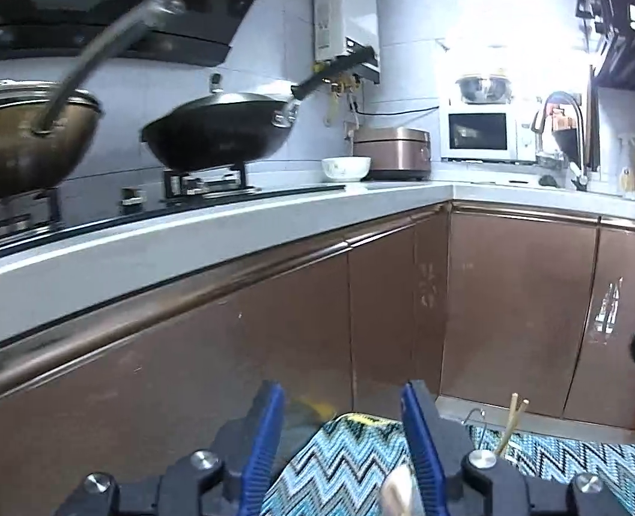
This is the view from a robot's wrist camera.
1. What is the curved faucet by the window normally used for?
Running water at the sink
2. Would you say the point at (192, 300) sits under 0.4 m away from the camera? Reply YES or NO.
YES
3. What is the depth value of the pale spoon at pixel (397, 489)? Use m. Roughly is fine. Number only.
0.24
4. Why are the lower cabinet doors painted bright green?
They aren't green; they're brown.
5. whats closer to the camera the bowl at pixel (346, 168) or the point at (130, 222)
point at (130, 222)
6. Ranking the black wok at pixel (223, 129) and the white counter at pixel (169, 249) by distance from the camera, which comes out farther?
black wok
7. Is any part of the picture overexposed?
Yes, the area around the window at the upper right is washed out by bright light.
